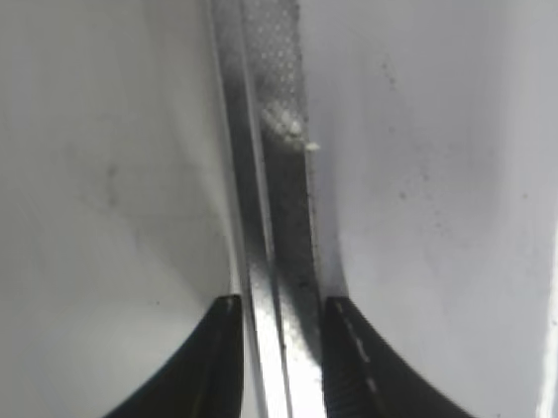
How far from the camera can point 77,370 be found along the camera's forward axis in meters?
0.122

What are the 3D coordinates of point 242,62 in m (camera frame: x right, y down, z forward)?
(-0.007, -0.027, 0.091)

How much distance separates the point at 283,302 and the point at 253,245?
0.053ft

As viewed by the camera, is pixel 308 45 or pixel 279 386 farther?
pixel 279 386

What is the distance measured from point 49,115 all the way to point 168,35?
0.101 ft

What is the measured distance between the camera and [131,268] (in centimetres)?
11.3

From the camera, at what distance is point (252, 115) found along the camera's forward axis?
95 millimetres

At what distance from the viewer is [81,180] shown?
0.104 m

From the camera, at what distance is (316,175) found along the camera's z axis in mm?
101

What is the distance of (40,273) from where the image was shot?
11.1cm

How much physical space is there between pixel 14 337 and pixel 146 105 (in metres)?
0.067

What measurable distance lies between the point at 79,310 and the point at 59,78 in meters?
0.054

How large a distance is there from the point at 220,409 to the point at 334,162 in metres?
0.052

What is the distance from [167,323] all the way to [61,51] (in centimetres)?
6.6

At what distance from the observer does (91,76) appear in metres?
0.097

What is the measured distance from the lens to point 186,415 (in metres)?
0.071

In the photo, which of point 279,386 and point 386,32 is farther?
point 279,386

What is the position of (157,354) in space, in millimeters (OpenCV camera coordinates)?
(-31, 37, 123)

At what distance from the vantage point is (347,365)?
0.297 ft

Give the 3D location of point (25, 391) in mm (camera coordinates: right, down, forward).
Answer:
(-64, 46, 123)
